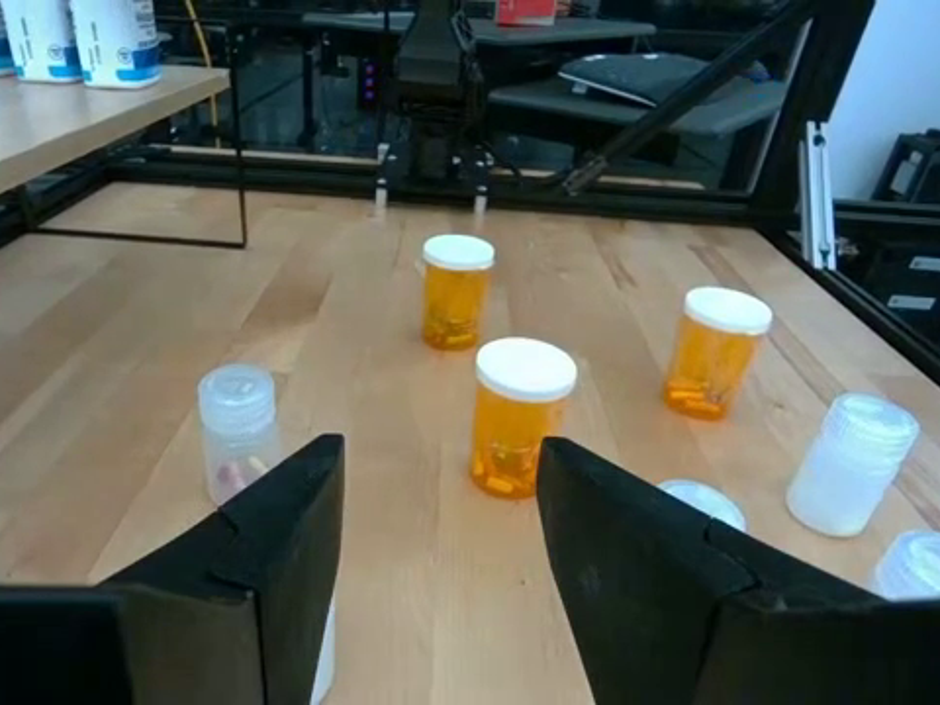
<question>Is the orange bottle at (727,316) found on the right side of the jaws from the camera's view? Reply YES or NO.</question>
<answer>YES.</answer>
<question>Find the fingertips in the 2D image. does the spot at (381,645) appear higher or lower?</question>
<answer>Lower.</answer>
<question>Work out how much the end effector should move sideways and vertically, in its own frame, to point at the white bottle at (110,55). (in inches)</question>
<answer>Left by 7.2 inches, then up by 3.9 inches.</answer>
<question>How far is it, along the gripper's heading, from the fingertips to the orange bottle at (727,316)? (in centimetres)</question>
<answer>~23.5 centimetres.</answer>
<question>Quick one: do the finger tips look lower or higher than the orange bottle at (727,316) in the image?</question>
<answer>Lower.</answer>
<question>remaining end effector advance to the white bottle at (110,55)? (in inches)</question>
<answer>~13.2 inches.</answer>
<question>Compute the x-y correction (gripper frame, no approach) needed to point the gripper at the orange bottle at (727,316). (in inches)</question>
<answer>Right by 6.9 inches, then down by 1.6 inches.</answer>
